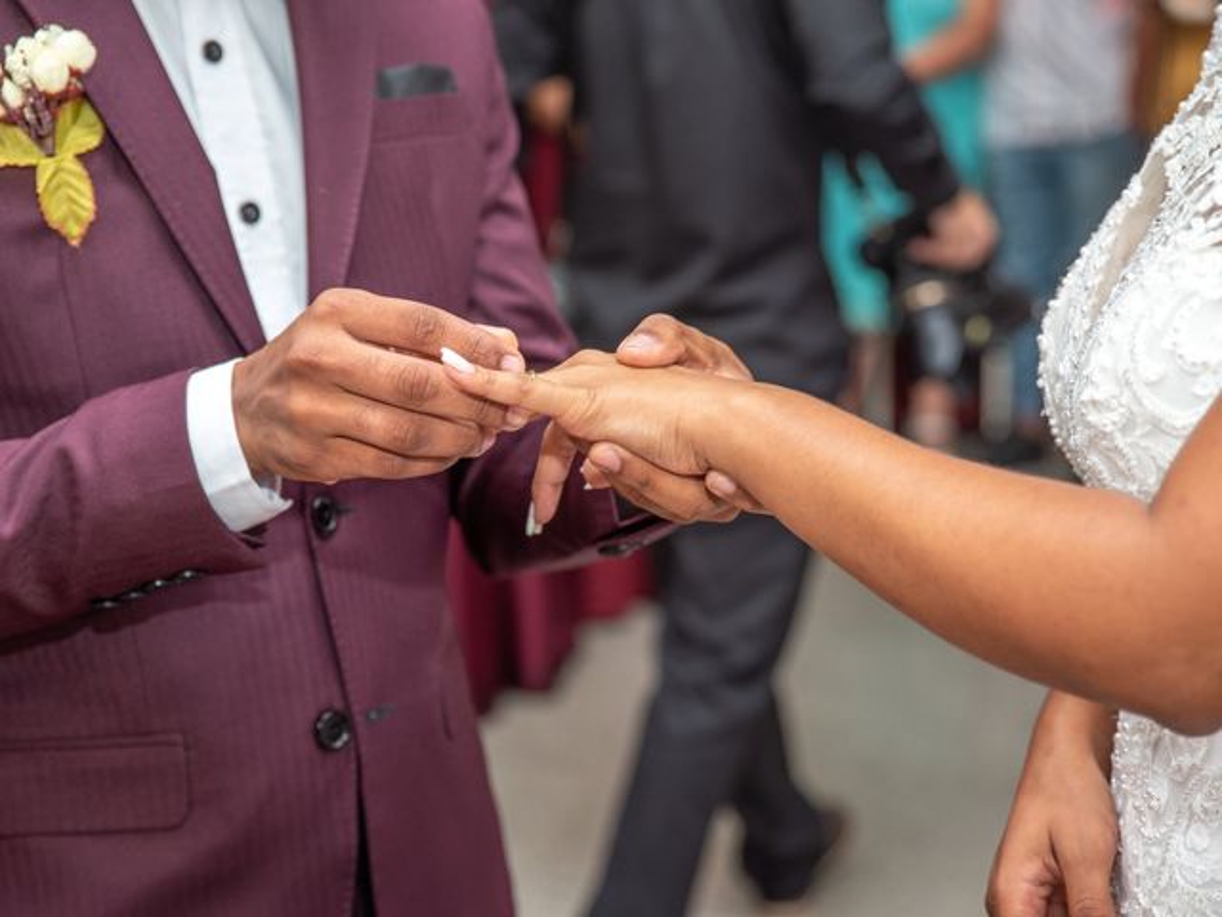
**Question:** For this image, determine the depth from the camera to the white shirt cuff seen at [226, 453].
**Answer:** I'd say 1.46 metres.

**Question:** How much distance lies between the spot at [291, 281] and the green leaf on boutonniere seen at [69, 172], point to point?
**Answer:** Roughly 0.17 metres.

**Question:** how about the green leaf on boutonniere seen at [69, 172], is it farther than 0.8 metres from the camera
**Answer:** yes

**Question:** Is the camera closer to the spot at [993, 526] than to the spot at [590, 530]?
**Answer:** yes

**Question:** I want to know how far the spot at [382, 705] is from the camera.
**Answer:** Close to 1.61 metres.

